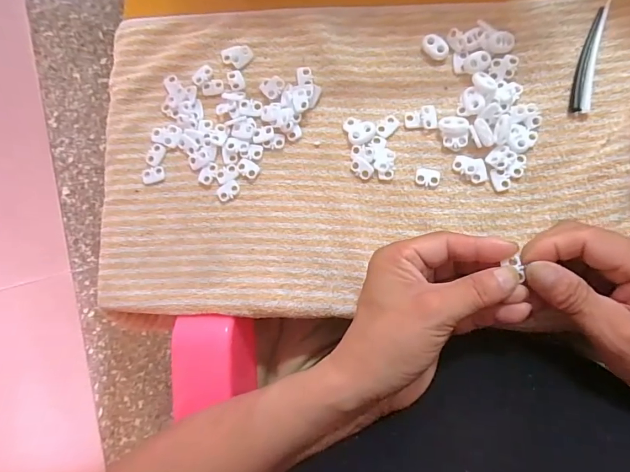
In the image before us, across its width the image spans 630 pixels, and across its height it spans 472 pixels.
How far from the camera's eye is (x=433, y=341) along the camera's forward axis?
0.752 feet

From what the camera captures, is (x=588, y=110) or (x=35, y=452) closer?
(x=588, y=110)

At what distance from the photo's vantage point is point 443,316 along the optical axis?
0.23 meters

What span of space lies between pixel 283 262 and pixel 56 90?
2.999 feet

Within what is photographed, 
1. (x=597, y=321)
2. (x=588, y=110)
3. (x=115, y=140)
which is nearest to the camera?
(x=597, y=321)

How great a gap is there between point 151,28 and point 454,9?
0.25m

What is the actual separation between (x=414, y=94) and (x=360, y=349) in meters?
0.21

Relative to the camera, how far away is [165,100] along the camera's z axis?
0.35 metres

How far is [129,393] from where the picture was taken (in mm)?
863

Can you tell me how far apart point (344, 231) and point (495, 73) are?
0.552ft

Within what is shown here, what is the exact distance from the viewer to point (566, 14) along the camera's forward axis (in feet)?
1.02

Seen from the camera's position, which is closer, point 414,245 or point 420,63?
point 414,245

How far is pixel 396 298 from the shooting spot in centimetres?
24.4

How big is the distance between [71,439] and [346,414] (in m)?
1.40

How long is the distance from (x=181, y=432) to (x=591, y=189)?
338 millimetres

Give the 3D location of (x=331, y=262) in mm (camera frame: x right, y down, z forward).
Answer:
(13, 21, 319)

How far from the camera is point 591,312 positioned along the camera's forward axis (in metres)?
0.23

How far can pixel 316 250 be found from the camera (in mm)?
322

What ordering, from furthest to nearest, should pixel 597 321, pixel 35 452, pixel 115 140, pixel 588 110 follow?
pixel 35 452, pixel 115 140, pixel 588 110, pixel 597 321

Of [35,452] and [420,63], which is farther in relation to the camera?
[35,452]

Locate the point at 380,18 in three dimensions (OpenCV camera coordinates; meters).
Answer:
(0.053, -0.177, 0.333)

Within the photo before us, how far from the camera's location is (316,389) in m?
0.25

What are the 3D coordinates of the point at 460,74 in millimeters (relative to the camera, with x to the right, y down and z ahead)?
(115, -127, 318)
